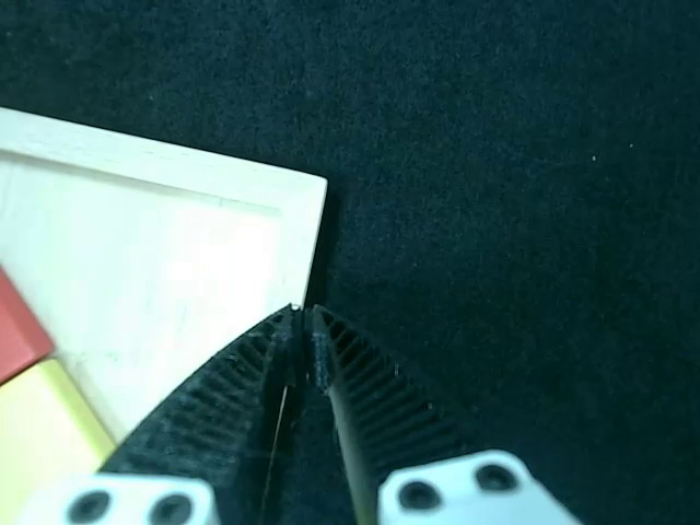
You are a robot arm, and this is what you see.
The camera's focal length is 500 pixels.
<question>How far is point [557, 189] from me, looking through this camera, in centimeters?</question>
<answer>Roughly 14 cm from the viewpoint.</answer>
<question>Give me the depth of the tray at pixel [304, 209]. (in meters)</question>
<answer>Approximately 0.13 m.</answer>
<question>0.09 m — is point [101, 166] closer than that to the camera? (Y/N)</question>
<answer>N</answer>
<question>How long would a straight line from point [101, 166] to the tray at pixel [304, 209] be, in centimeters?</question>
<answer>I'd say 6 cm.</answer>
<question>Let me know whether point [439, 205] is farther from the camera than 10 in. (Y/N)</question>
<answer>N</answer>
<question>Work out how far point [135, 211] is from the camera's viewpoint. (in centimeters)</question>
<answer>Roughly 13 cm.</answer>
